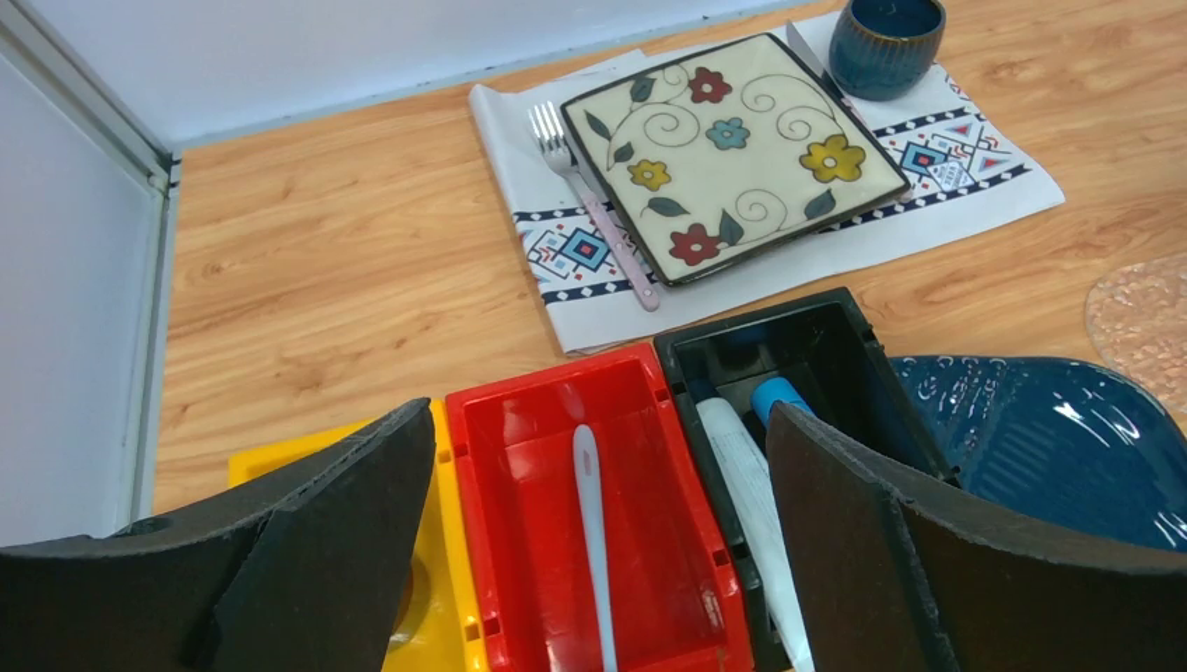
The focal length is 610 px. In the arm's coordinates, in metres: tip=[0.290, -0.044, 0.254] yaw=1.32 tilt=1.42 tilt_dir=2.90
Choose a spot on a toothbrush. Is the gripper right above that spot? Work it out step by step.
Toothbrush: pixel (594, 546)
Where the gripper would land: (636, 577)
Error right in the image ≈ -0.023 m
Error up in the image ≈ 0.012 m
Image right, in the arm's axes = (cos(yaw), sin(yaw)) = (cos(1.32), sin(1.32)) = (0.248, 0.969)
Image up, in the arm's axes = (-sin(yaw), cos(yaw)) = (-0.969, 0.248)
Move = error right × image right + error up × image up = -0.023 × (0.248, 0.969) + 0.012 × (-0.969, 0.248) = (-0.017, -0.019) m
Goal = tip + move = (0.290, -0.044) + (-0.017, -0.019) = (0.273, -0.063) m
Length of the move = √((-0.017)² + (-0.019)²) = 0.025 m
Lined up (within 0.02 m)? 0.025 ≥ 0.02, so no
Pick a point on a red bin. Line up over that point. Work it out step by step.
Red bin: pixel (553, 380)
Where the gripper would land: (636, 577)
Error right in the image ≈ -0.041 m
Error up in the image ≈ 0.093 m
Image right, in the arm's axes = (cos(yaw), sin(yaw)) = (cos(1.32), sin(1.32)) = (0.248, 0.969)
Image up, in the arm's axes = (-sin(yaw), cos(yaw)) = (-0.969, 0.248)
Move = error right × image right + error up × image up = -0.041 × (0.248, 0.969) + 0.093 × (-0.969, 0.248) = (-0.100, -0.017) m
Goal = tip + move = (0.290, -0.044) + (-0.100, -0.017) = (0.190, -0.061) m
Length of the move = √((-0.100)² + (-0.017)²) = 0.101 m
Lined up to begin with (within 0.02 m)? 0.101 ≥ 0.02, so no
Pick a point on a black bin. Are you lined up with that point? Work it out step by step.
Black bin: pixel (784, 325)
Where the gripper would land: (636, 577)
Error right in the image ≈ 0.093 m
Error up in the image ≈ 0.129 m
Image right, in the arm's axes = (cos(yaw), sin(yaw)) = (cos(1.32), sin(1.32)) = (0.248, 0.969)
Image up, in the arm's axes = (-sin(yaw), cos(yaw)) = (-0.969, 0.248)
Move = error right × image right + error up × image up = 0.093 × (0.248, 0.969) + 0.129 × (-0.969, 0.248) = (-0.102, 0.122) m
Goal = tip + move = (0.290, -0.044) + (-0.102, 0.122) = (0.188, 0.078) m
Length of the move = √((-0.102)² + 0.122²) = 0.159 m
Lined up (within 0.02 m)? 0.159 ≥ 0.02, so no
